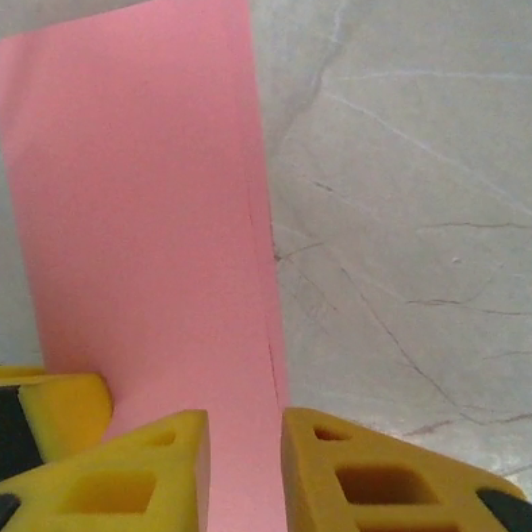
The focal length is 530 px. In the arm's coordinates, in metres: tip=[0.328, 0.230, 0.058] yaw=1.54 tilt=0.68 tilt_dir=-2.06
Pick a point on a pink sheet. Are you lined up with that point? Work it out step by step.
Pink sheet: at (128, 111)
Spot straight below the gripper: (354, 353)
Gap right in the image ≈ -0.073 m
Gap up in the image ≈ 0.062 m
Image right, in the arm's axes = (cos(yaw), sin(yaw)) = (cos(1.54), sin(1.54)) = (0.031, 1.000)
Image up, in the arm's axes = (-sin(yaw), cos(yaw)) = (-1.000, 0.031)
Move = gap right * image right + gap up * image up = -0.073 * (0.031, 1.000) + 0.062 * (-1.000, 0.031) = (-0.064, -0.071) m
New position = tip + move = (0.328, 0.230) + (-0.064, -0.071) = (0.264, 0.159) m
Length of the move = sqrt((-0.064)^2 + (-0.071)^2) = 0.096 m
Lined up (within 0.02 m)? 0.096 >= 0.02, so no
